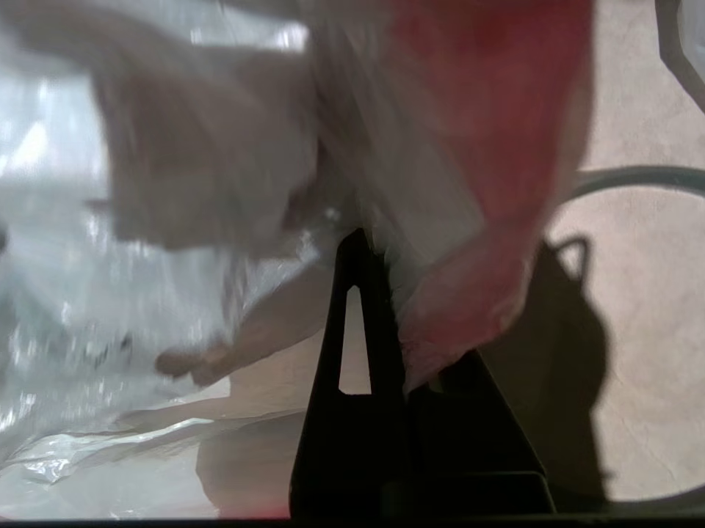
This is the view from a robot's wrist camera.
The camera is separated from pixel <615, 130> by 29 centimetres.
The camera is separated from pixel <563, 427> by 32 centimetres.
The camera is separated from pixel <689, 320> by 30 centimetres.
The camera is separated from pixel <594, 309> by 31 centimetres.
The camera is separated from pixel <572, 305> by 31 centimetres.
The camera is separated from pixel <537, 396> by 32 centimetres.
